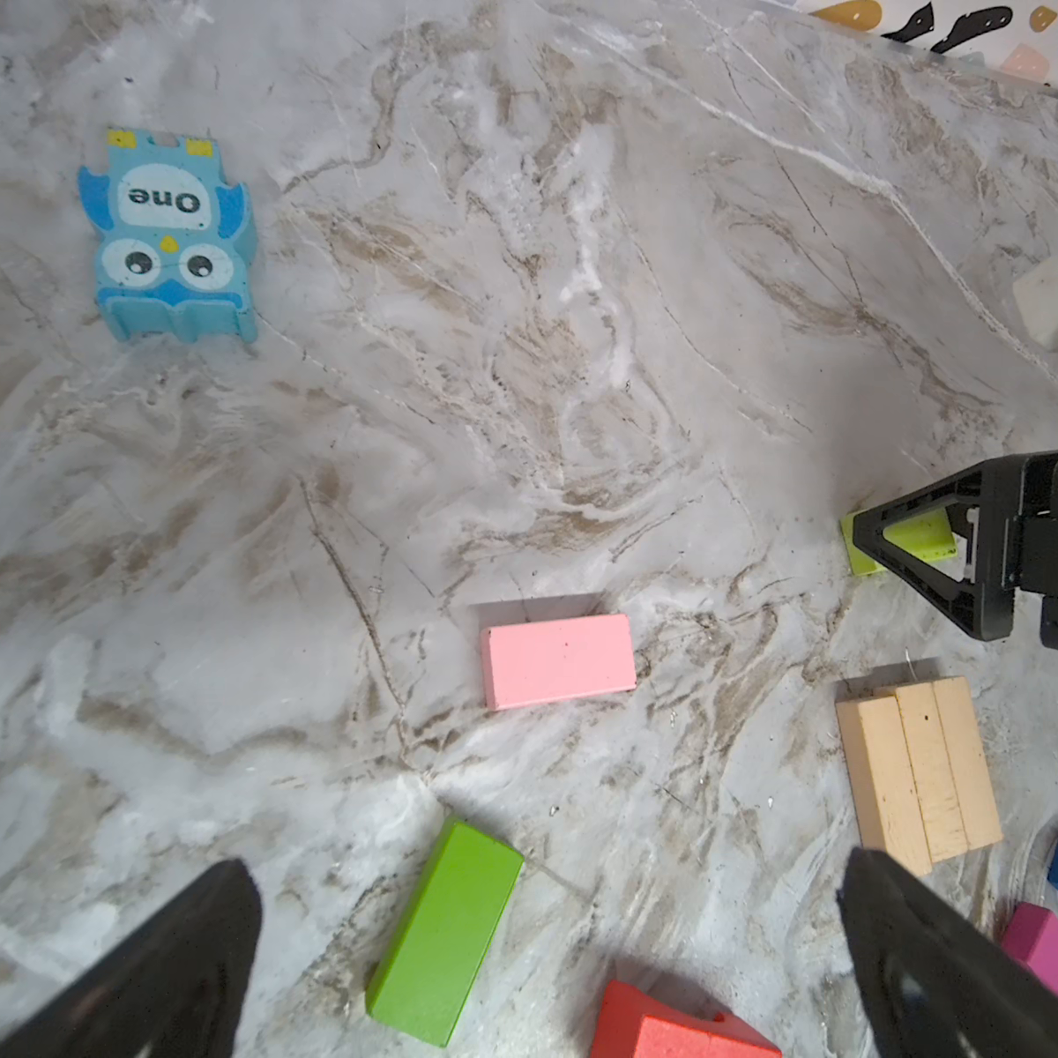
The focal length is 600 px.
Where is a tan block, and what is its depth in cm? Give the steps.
Position in the image: (872, 729)
Opposite edges: (852, 795), (914, 782)
Span in the image = √((914 − 852)² + (795 − 782)²) = 63 px
True span ≈ 3.0 cm
Depth = focal length × true span ÷ span in the image = 600 × 3.0 ÷ 63 = 28.6 cm
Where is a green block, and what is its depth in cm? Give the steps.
Position in the image: (425, 975)
Opposite edges: (405, 914), (487, 950)
Span in the image = √((487 − 405)² + (950 − 914)²) = 90 px
True span ≈ 3.1 cm
Depth = focal length × true span ÷ span in the image = 600 × 3.1 ÷ 90 = 20.7 cm
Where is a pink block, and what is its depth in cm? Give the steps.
Position in the image: (548, 659)
Opposite edges: (484, 669), (632, 653)
Span in the image = √((632 − 484)² + (669 − 653)²) = 149 px
True span ≈ 6.1 cm
Depth = focal length × true span ÷ span in the image = 600 × 6.1 ÷ 149 = 24.6 cm
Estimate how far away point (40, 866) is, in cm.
18.4
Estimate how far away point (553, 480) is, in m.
0.27
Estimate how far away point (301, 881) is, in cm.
20.6
